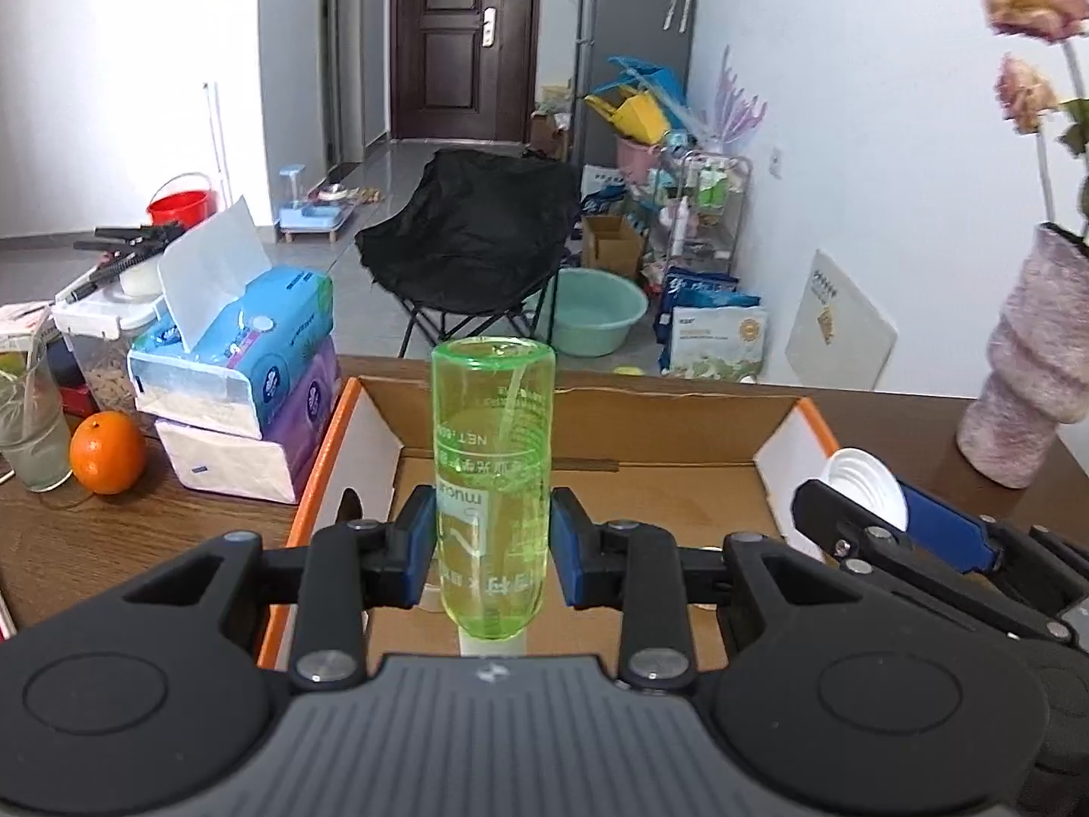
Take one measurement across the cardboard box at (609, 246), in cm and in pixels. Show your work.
True size ≈ 23.5 cm
Endpoints: (583, 246), (644, 248)
Size in pixels = √((644 − 583)² + (248 − 246)²) = 61 px
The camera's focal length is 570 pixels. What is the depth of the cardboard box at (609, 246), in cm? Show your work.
Distance from the camera = focal length × true size / size in pixels = 570 × 23.5 / 61 = 219.6 cm
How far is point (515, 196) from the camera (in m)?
1.556
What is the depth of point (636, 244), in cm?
207.5
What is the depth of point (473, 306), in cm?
137.1
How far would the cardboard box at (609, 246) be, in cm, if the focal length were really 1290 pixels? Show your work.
Distance from the camera = focal length × true size / size in pixels = 1290 × 23.5 / 61 = 497.0 cm
